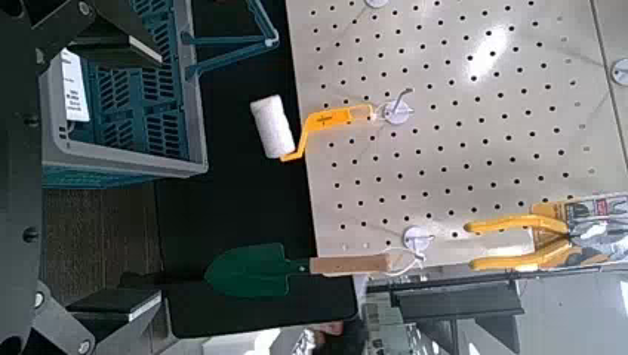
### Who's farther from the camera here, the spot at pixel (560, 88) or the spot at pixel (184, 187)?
the spot at pixel (184, 187)

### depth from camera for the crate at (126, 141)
approx. 404 mm

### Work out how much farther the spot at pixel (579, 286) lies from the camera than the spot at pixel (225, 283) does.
approx. 886 mm

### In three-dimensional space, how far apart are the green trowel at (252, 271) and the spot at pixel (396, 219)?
approx. 198 mm

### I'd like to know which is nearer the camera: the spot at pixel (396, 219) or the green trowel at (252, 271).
the green trowel at (252, 271)

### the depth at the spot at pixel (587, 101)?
approx. 402 mm

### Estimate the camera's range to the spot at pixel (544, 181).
approx. 404 mm

